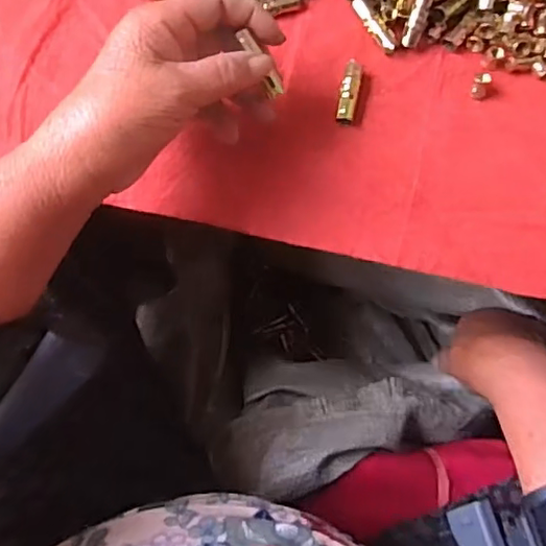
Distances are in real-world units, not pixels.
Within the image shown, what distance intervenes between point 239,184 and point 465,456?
0.31 meters

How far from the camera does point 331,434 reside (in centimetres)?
50.2

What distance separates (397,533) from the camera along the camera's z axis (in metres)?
0.48

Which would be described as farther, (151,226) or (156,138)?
(151,226)

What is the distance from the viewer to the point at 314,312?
0.78m

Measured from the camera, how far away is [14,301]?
29.2 centimetres

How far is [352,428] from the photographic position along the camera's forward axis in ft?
1.64

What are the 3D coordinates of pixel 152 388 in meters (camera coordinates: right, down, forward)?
(-0.091, 0.082, 0.493)

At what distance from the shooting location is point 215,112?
12.35 inches

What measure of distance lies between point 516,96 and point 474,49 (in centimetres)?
3.9

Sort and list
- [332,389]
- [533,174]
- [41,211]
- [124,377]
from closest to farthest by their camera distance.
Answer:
1. [41,211]
2. [533,174]
3. [124,377]
4. [332,389]

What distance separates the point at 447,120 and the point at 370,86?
0.166 feet

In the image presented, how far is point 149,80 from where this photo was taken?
266 mm

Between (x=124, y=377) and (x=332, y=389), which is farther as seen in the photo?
(x=332, y=389)

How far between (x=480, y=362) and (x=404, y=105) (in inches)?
7.63

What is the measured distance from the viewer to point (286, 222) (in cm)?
35.6

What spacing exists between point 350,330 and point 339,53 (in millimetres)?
381

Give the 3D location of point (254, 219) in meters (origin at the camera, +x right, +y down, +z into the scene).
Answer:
(-0.011, -0.034, 0.357)

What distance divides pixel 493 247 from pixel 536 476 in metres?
0.14

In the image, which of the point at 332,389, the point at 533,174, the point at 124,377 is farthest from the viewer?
the point at 332,389

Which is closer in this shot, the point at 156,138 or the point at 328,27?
the point at 156,138

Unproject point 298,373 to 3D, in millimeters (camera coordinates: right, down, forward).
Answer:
(22, 81, 567)

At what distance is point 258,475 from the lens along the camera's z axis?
0.50 m
